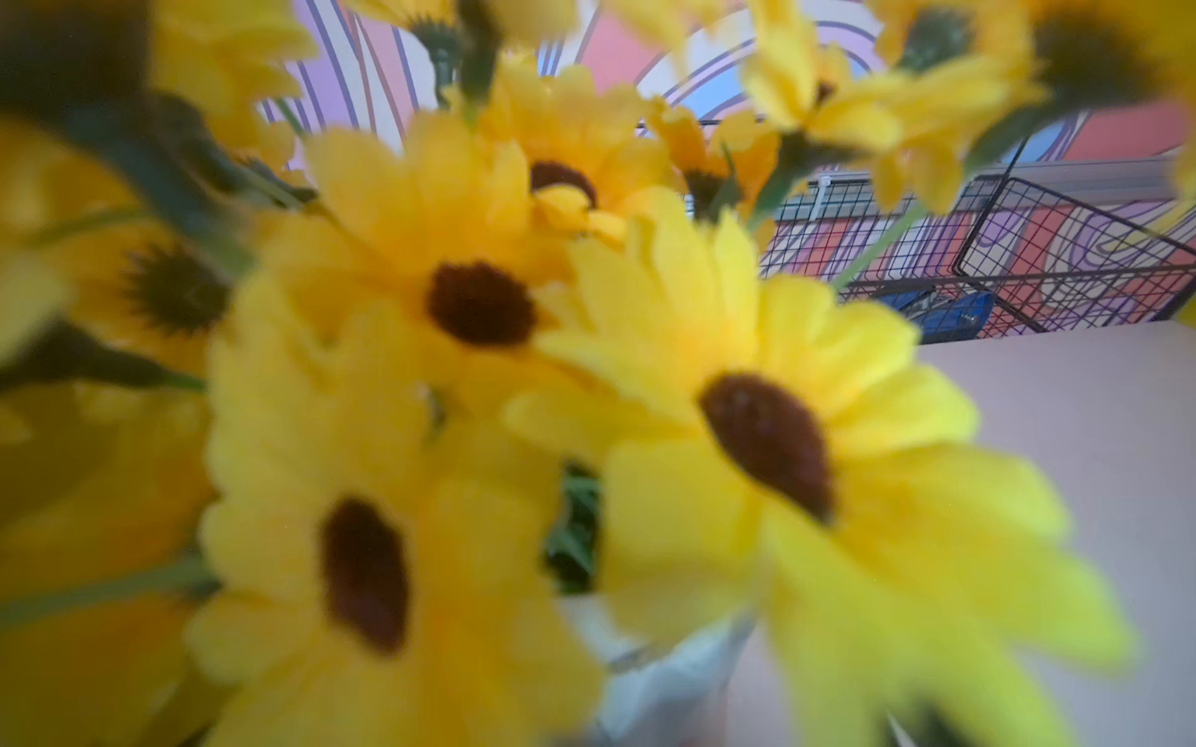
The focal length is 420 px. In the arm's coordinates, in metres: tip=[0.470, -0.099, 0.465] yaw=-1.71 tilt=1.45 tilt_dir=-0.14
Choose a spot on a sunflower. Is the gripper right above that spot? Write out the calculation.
Sunflower: pixel (384, 629)
Spot straight below the gripper: (598, 708)
Gap right in the image ≈ -0.031 m
Gap up in the image ≈ -0.021 m (measured in the arm's xy plane; from this camera angle, the point appears above the landing spot)
Image right, in the arm's axes = (cos(yaw), sin(yaw)) = (cos(-1.71), sin(-1.71)) = (-0.139, -0.990)
Image up, in the arm's axes = (-sin(yaw), cos(yaw)) = (0.990, -0.139)
Move = gap right · image right + gap up · image up = -0.031 · (-0.139, -0.990) + (-0.021) · (0.990, -0.139) = (-0.016, 0.034) m
New position = tip + move = (0.470, -0.099) + (-0.016, 0.034) = (0.454, -0.065) m
Distance to move = √((-0.016)² + 0.034²) = 0.038 m
Lined up (within 0.02 m)? 0.038 ≥ 0.02, so no
